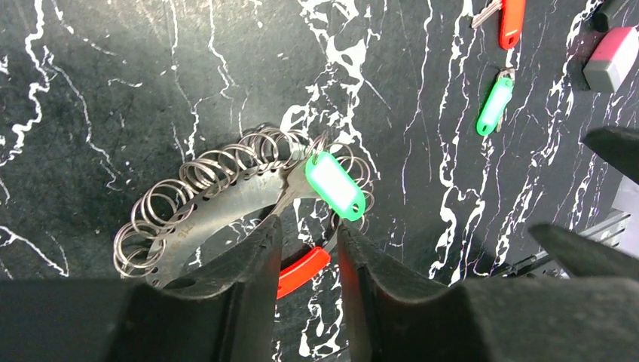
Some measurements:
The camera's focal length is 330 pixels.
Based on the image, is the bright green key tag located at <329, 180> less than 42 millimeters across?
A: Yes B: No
A: Yes
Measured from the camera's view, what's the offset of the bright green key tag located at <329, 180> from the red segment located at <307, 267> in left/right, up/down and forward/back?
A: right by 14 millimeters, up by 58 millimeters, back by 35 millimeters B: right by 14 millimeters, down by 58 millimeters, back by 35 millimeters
A: right by 14 millimeters, up by 58 millimeters, back by 35 millimeters
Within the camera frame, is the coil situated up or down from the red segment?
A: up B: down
A: up
